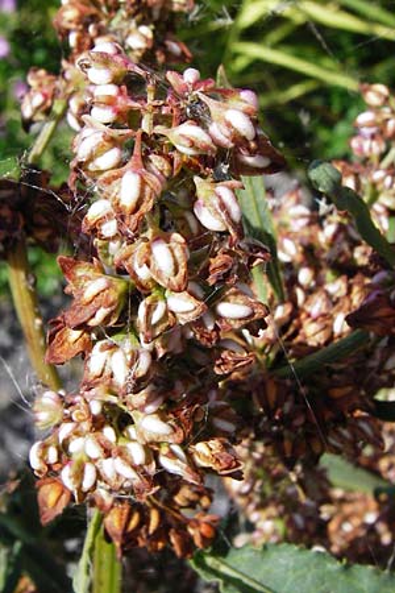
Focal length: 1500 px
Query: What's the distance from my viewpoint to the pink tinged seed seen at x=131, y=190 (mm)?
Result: 100 mm
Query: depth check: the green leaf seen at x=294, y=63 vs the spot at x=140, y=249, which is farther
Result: The green leaf seen at x=294, y=63
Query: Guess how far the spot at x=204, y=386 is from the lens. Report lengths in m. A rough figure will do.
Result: 0.11 m
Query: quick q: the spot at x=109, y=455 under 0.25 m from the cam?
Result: Yes
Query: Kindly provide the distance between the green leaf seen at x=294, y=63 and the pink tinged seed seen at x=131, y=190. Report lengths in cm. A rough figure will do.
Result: 19 cm
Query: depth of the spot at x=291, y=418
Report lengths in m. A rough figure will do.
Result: 0.13 m
